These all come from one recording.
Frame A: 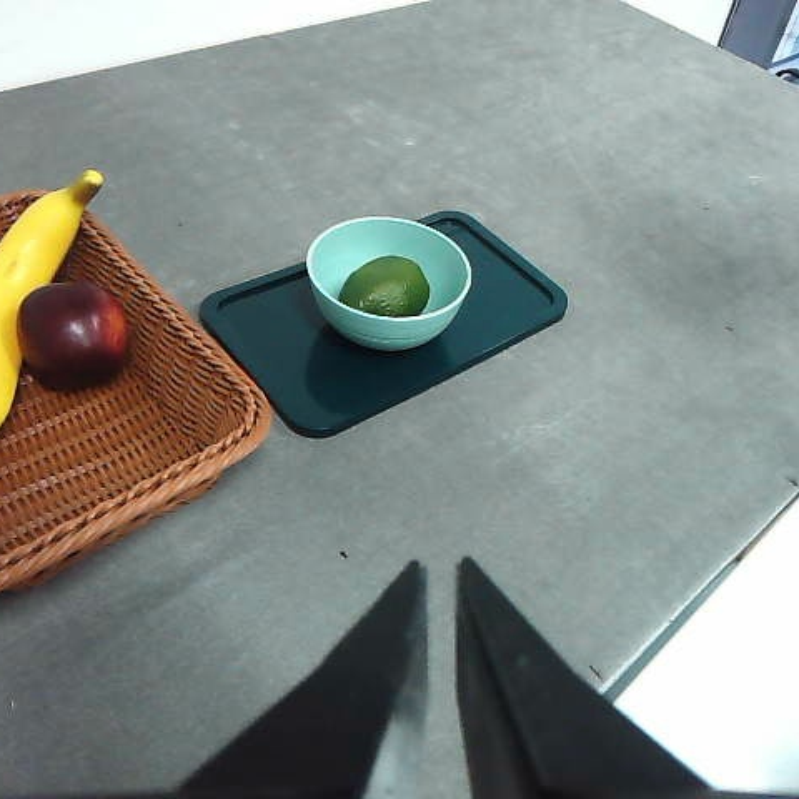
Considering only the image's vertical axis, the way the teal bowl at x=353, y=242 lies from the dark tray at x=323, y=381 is up.
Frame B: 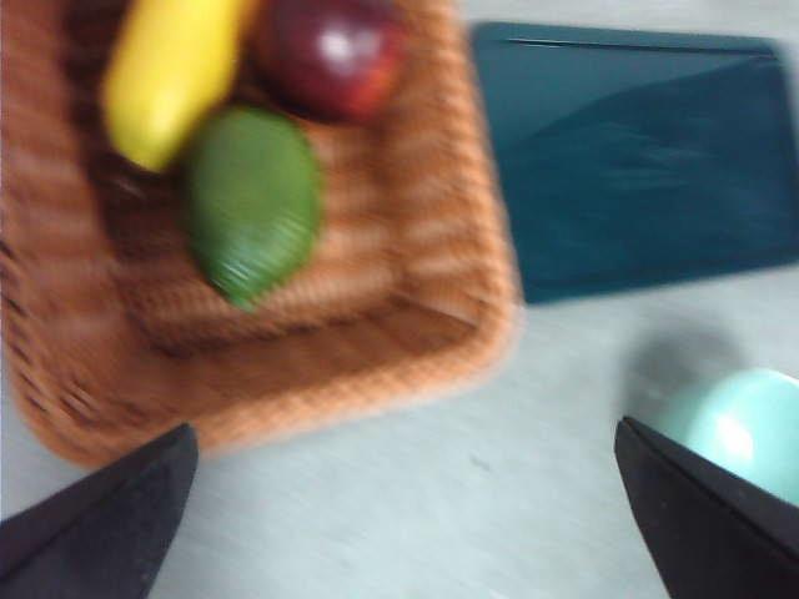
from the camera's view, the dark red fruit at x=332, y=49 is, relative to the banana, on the right.
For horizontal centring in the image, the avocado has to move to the right.
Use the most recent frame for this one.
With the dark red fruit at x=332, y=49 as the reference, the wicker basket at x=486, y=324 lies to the right in the picture.
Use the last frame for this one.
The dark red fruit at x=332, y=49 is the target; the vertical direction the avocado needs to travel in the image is up.
